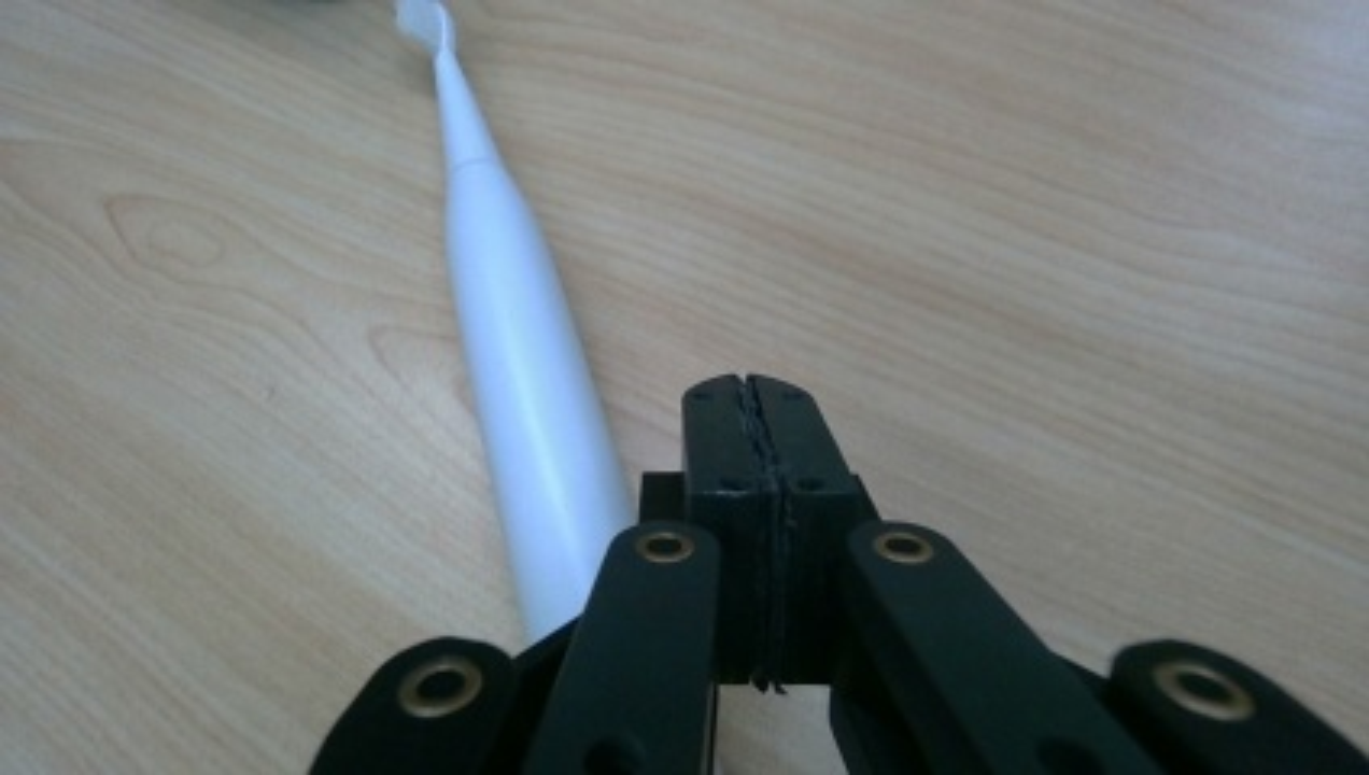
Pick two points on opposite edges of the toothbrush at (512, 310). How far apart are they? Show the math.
Actual size ≈ 2.3 cm
Edge pixels: (460, 322), (564, 300)
Size in the image = √((564 - 460)² + (322 - 300)²) = 106 px
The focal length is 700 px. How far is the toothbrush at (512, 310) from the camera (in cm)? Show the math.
Depth = focal length · actual size / size in the image = 700 · 2.3 / 106 = 15.2 cm
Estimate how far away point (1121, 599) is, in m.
0.137
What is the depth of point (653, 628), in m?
0.061
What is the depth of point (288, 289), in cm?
18.0
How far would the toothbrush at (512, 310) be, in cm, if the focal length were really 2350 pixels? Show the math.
Depth = focal length · actual size / size in the image = 2350 · 2.3 / 106 = 51.0 cm
